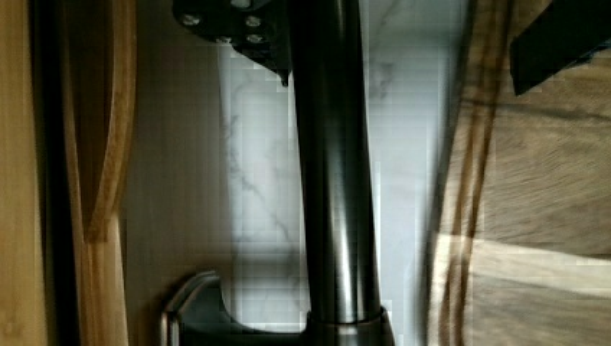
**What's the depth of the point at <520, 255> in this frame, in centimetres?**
19.2 cm

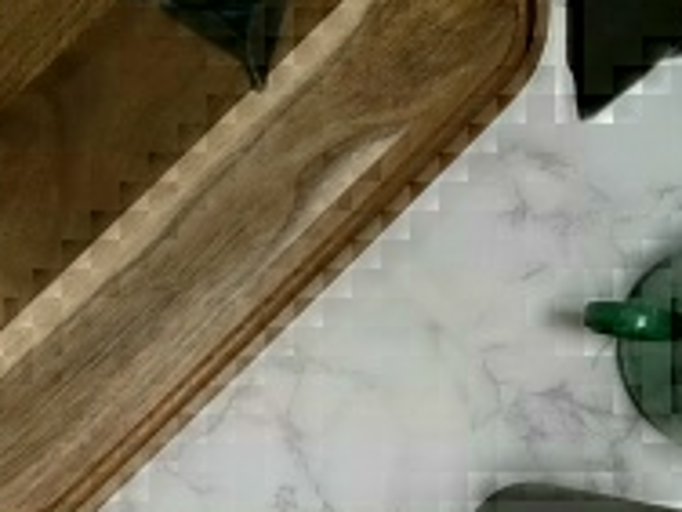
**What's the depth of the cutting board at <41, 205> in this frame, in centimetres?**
50.4 cm

